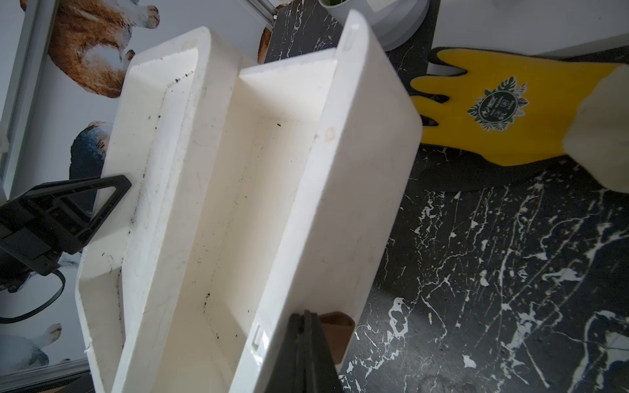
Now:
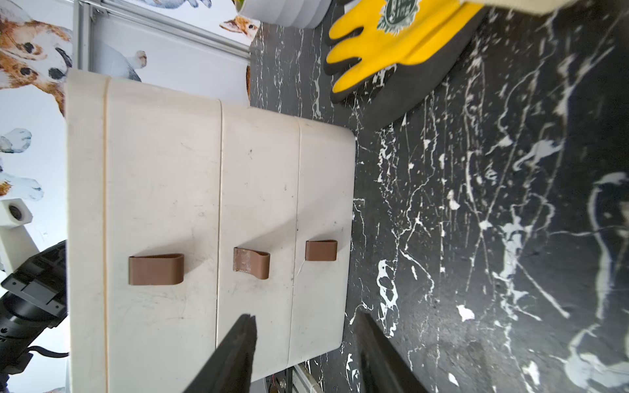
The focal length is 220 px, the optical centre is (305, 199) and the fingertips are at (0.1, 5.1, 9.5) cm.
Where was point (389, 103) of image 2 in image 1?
[455, 179]
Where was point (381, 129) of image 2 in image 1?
[432, 190]
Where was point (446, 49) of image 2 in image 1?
[522, 168]
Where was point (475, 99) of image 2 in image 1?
[528, 213]
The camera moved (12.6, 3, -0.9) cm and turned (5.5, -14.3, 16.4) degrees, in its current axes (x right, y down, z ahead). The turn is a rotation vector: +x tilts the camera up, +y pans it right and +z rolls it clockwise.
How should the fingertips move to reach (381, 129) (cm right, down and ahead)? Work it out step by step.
Match in image 1: (432, 190)
Lens distortion: small
With the camera's turn undone = (432, 190) rotated by (-5.5, 14.3, -16.4) degrees = (510, 160)
Parallax in x = 510 − 381 = 129 px
Pixels from centre = 510 − 305 = 205 px
Depth = (focal length × move right − pixels from centre × move ahead) / parallax = (220 × 12.6 − 205 × (-0.9)) / 129 = (2772 − (-184.5)) / 129 = 2956.5 / 129 = 22.9 cm
Right of the camera ≈ 7.9 cm
Down from the camera ≈ -6.8 cm
From the fingertips = (right, down, depth) − fingertips = (7.9, -6.8, 22.9) − (0.1, 5.1, 9.5) = (7.8, -11.9, 13.4) cm
Would the fingertips close on that exact spot? no
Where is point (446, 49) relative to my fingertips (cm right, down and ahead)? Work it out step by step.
Match in image 1: (522, 168)
Lens distortion: small
With the camera's turn undone = (522, 168) rotated by (-5.5, 14.3, -16.4) degrees = (635, 93)
Parallax in x = 635 − 446 = 189 px
Pixels from centre = 635 − 305 = 330 px
Depth = (focal length × move right − pixels from centre × move ahead) / parallax = (220 × 12.6 − 330 × (-0.9)) / 189 = (2772 − (-297)) / 189 = 3069 / 189 = 16.2 cm
Right of the camera ≈ 10.4 cm
Down from the camera ≈ -10.3 cm
From the fingertips = (right, down, depth) − fingertips = (10.4, -10.3, 16.2) − (0.1, 5.1, 9.5) = (10.3, -15.4, 6.7) cm
Would the fingertips close on that exact spot? no
